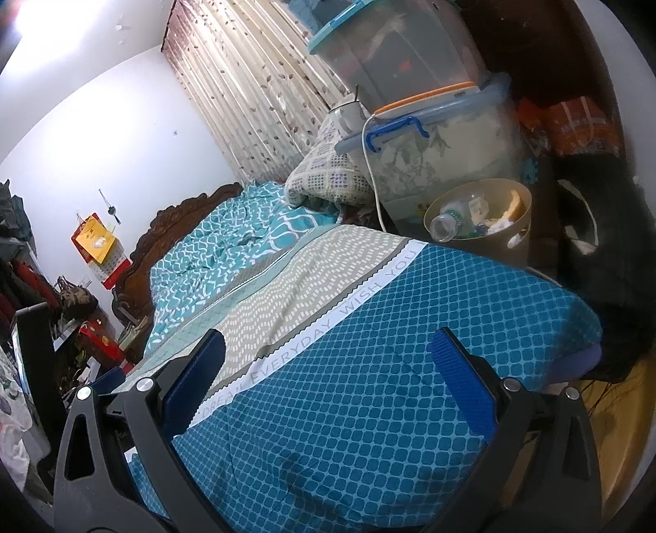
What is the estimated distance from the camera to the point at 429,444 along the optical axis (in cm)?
14.8

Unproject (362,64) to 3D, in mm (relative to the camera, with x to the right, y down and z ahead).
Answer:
(89, -488, 472)

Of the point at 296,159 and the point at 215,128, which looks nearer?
the point at 296,159

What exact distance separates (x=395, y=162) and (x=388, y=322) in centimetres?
43.5

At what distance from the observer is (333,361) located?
284 millimetres

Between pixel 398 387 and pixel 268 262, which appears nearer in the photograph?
pixel 398 387

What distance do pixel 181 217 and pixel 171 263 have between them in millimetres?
533

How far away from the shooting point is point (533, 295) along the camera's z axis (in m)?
0.188

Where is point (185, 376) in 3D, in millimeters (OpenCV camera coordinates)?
(-50, 40, 74)

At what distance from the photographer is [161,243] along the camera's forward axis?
2011mm

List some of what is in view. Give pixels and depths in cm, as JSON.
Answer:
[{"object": "bin", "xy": [480, 217], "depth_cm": 40.7}]

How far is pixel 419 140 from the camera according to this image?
1.575 ft

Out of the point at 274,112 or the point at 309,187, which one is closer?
the point at 309,187

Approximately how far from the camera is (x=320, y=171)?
30.28 inches

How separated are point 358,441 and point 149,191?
2.653 m

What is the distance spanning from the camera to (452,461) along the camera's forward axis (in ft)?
0.411

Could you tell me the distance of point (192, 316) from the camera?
2.195 feet

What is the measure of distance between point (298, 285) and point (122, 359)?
6.680 feet
